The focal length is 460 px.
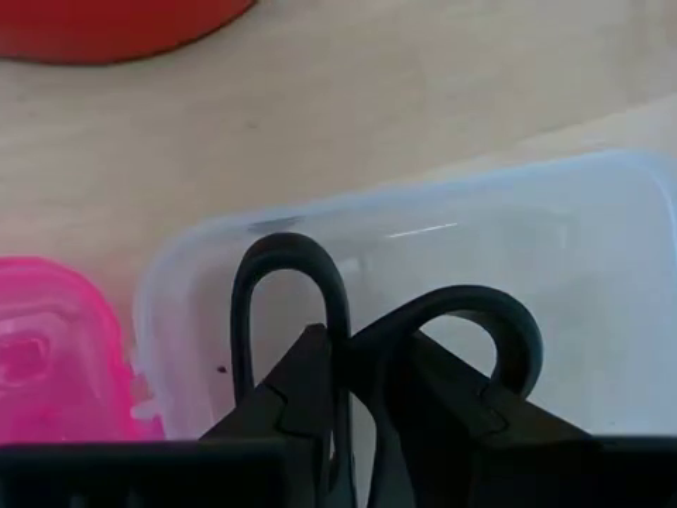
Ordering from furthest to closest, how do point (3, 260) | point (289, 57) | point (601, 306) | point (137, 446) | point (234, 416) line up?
1. point (601, 306)
2. point (289, 57)
3. point (3, 260)
4. point (234, 416)
5. point (137, 446)

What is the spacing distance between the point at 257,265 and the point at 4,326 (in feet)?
0.190

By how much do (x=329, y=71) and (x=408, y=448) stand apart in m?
0.094

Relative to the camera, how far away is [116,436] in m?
0.102

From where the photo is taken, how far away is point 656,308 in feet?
0.480

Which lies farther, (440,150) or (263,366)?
(440,150)

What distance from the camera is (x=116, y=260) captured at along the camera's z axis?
0.105 meters

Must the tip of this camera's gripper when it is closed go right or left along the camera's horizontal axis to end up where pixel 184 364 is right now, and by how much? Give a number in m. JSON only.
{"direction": "left", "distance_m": 0.041}

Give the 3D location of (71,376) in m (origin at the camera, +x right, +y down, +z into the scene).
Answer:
(-0.061, 0.028, 0.100)

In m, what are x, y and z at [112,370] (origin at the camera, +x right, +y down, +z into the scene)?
(-0.053, 0.027, 0.103)

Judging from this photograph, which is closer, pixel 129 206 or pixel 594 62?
pixel 129 206

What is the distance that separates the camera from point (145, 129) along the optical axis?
0.358 feet

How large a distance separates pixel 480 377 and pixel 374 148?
0.069m

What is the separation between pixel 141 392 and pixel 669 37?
0.193m

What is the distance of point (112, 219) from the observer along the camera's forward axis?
106mm

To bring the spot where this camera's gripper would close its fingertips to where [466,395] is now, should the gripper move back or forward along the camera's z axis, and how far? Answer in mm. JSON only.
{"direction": "back", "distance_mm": 39}

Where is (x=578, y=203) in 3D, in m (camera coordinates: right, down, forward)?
(0.072, -0.015, 0.140)

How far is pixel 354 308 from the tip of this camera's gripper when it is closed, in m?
0.013

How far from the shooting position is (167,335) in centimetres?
10.6

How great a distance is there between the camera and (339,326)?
0.098 metres

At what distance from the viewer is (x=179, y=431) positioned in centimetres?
10.5

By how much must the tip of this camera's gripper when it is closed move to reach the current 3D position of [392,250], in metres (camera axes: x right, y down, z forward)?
(0.010, -0.021, 0.013)

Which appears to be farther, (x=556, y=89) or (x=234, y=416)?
(x=556, y=89)

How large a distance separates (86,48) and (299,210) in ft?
0.201

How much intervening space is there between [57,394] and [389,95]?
0.367 feet

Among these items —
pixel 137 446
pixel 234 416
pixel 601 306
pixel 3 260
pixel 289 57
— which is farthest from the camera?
pixel 601 306

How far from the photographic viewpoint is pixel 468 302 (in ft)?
0.302
